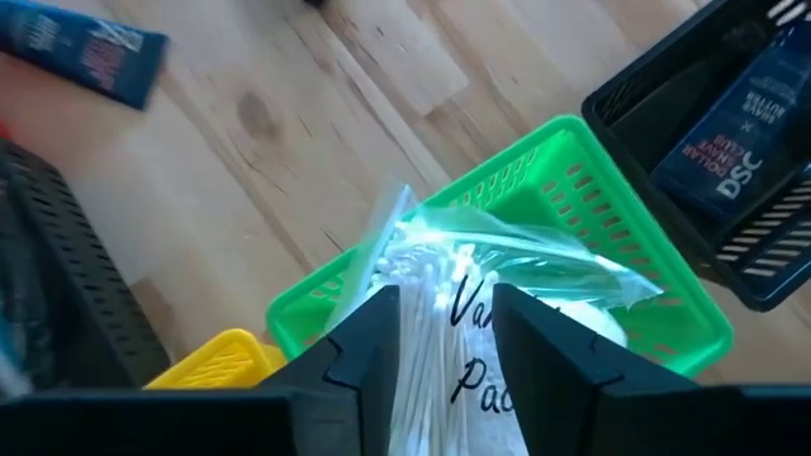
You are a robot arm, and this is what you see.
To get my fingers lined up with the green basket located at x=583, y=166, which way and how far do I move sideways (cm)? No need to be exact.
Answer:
right 6
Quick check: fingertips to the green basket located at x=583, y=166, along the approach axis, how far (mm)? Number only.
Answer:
78
